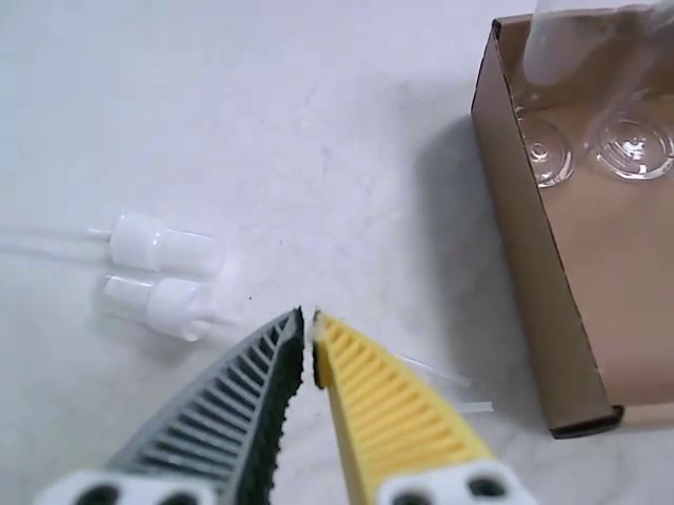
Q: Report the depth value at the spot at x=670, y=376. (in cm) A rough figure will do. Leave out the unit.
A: 19
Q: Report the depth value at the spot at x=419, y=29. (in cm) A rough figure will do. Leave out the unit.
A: 30
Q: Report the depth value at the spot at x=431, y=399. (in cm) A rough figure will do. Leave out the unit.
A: 10
